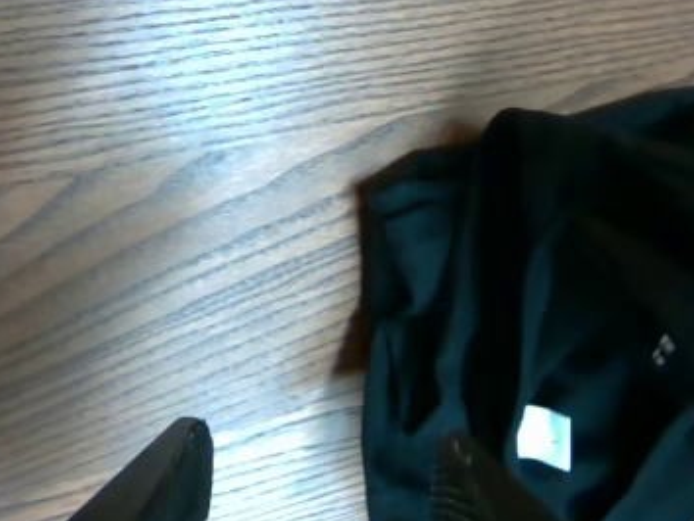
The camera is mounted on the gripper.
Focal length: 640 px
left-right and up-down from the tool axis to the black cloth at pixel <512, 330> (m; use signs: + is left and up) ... -0.08, -0.08
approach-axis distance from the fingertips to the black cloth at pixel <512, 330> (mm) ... 140
